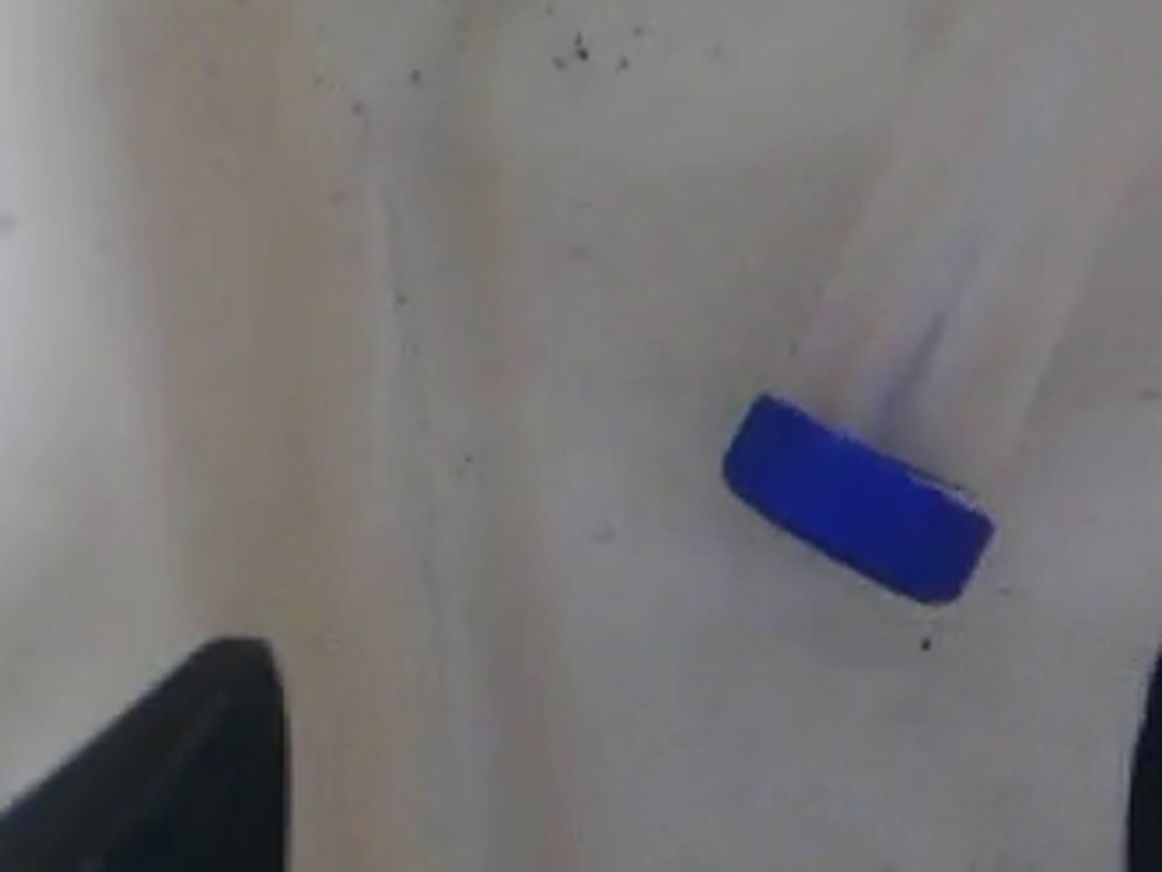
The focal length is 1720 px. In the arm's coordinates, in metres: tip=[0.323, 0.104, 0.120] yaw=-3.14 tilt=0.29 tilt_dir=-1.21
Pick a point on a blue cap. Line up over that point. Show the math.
Blue cap: pixel (866, 509)
Where the gripper would land: (781, 518)
Error right in the picture: about 0.010 m
Error up in the picture: about 0.002 m
Picture right, in the arm's axes = (cos(yaw), sin(yaw)) = (cos(-3.14), sin(-3.14)) = (-1.000, -0.002)
Picture up, in the arm's axes = (-sin(yaw), cos(yaw)) = (0.002, -1.000)
Move = error right * picture right + error up * picture up = 0.010 * (-1.000, -0.002) + 0.002 * (0.002, -1.000) = (-0.010, -0.002) m
Goal = tip + move = (0.323, 0.104) + (-0.010, -0.002) = (0.313, 0.102) m
Distance to move = sqrt((-0.010)^2 + (-0.002)^2) = 0.010 m
Lined up to begin with (within 0.02 m)? 0.010 < 0.02, so yes
